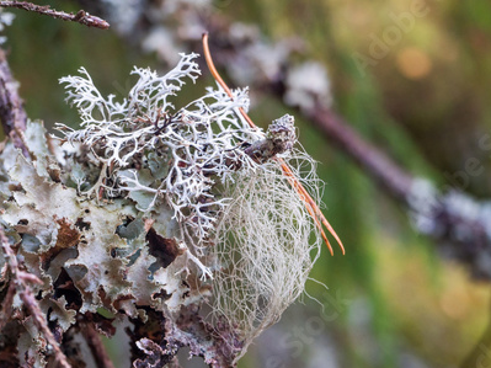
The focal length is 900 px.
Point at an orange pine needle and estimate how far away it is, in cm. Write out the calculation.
Location: (282, 163)
Opposite edges: (203, 35), (343, 254)
Span in pixels = sqrt((343 - 203)**2 + (254 - 35)**2) = 260 px
Real span ~ 4.8 cm
Depth = focal length * real span / span in pixels = 900 * 4.8 / 260 = 16.6 cm
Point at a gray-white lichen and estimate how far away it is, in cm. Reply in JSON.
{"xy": [155, 209], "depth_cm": 15.4}
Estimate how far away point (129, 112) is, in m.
0.159
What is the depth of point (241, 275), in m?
0.165
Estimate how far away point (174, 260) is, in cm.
15.3
